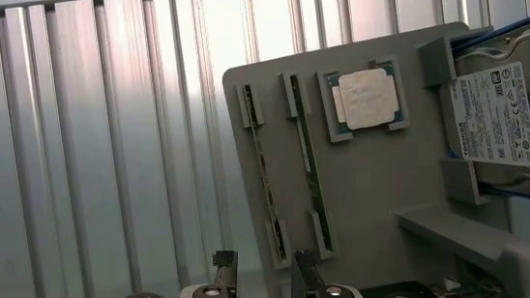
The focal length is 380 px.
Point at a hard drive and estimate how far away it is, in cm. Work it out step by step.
Position in the image: (500, 105)
Edge pixels: (498, 30), (498, 191)
Apparent size = 191 - 30 = 161 px
True size ≈ 10.6 cm
Depth = focal length × true size / apparent size = 380 × 10.6 / 161 = 25.0 cm
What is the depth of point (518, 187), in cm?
23.8
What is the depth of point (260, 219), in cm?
30.7
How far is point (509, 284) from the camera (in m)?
0.18
